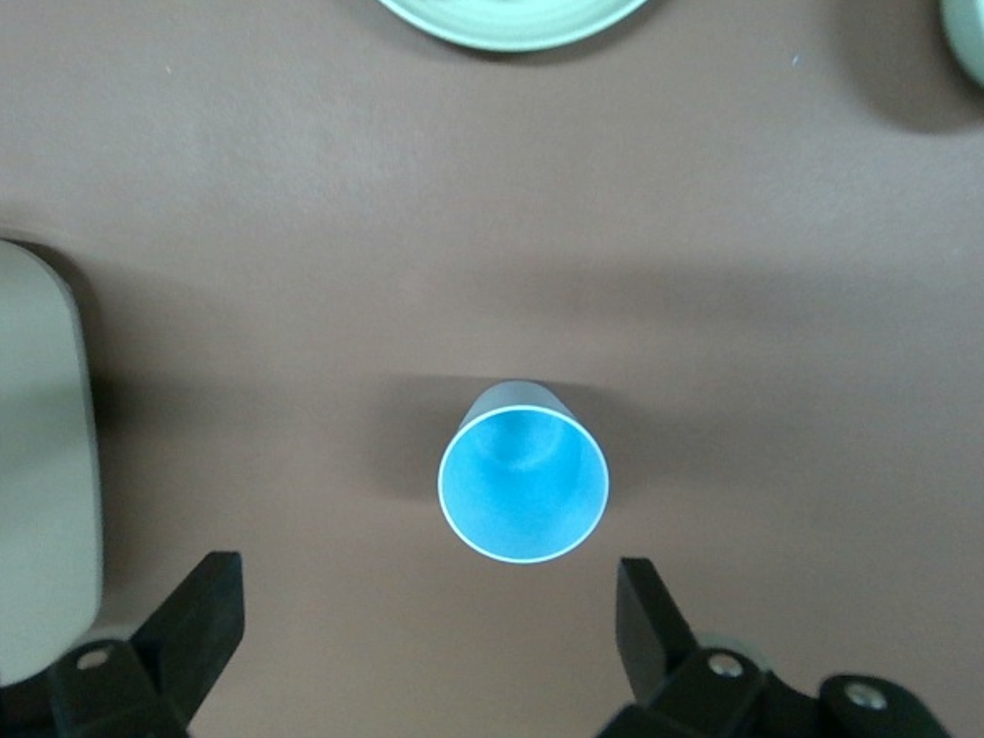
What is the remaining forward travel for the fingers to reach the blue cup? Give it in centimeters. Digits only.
19.2
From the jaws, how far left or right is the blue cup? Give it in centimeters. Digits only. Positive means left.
-3.9
